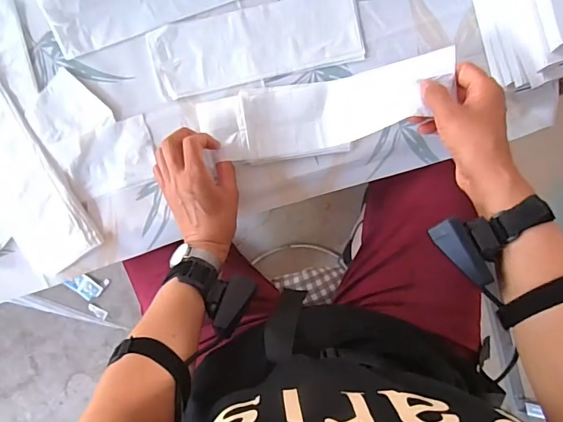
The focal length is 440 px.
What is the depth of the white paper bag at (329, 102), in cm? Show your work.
Endpoints: (198, 129), (454, 75)
Physical span ~ 30.6 cm
Span in pixels = sqrt((454 - 198)**2 + (129 - 75)**2) = 262 px
Depth = focal length * physical span / span in pixels = 440 * 30.6 / 262 = 51.4 cm
